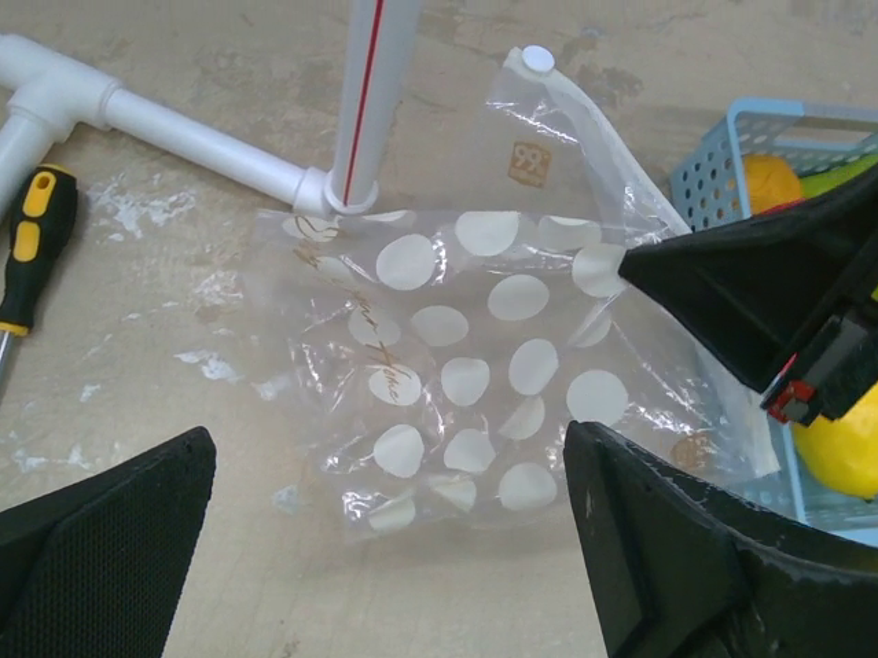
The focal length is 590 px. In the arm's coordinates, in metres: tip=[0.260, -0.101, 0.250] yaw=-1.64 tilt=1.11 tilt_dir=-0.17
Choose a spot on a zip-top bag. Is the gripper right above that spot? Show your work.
Zip-top bag: at (455, 371)
Spot straight below the gripper: (334, 467)
Offset right in the picture ≈ 0.060 m
Offset up in the picture ≈ 0.050 m
Picture right, in the arm's axes = (cos(yaw), sin(yaw)) = (cos(-1.64), sin(-1.64)) = (-0.069, -0.998)
Picture up, in the arm's axes = (-sin(yaw), cos(yaw)) = (0.998, -0.069)
Move = offset right · picture right + offset up · picture up = 0.060 · (-0.069, -0.998) + 0.050 · (0.998, -0.069) = (0.046, -0.063) m
New position = tip + move = (0.260, -0.101) + (0.046, -0.063) = (0.306, -0.164) m
Length of the move = √(0.046² + (-0.063)²) = 0.078 m
Lined up (within 0.02 m)? 0.078 ≥ 0.02, so no
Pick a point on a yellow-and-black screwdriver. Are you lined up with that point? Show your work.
Yellow-and-black screwdriver: at (8, 311)
Spot straight below the gripper: (334, 467)
Offset right in the picture ≈ -0.189 m
Offset up in the picture ≈ 0.082 m
Picture right, in the arm's axes = (cos(yaw), sin(yaw)) = (cos(-1.64), sin(-1.64)) = (-0.069, -0.998)
Picture up, in the arm's axes = (-sin(yaw), cos(yaw)) = (0.998, -0.069)
Move = offset right · picture right + offset up · picture up = -0.189 · (-0.069, -0.998) + 0.082 · (0.998, -0.069) = (0.095, 0.183) m
New position = tip + move = (0.260, -0.101) + (0.095, 0.183) = (0.355, 0.082) m
Length of the move = √(0.095² + 0.183²) = 0.206 m
Lined up (within 0.02 m)? 0.206 ≥ 0.02, so no
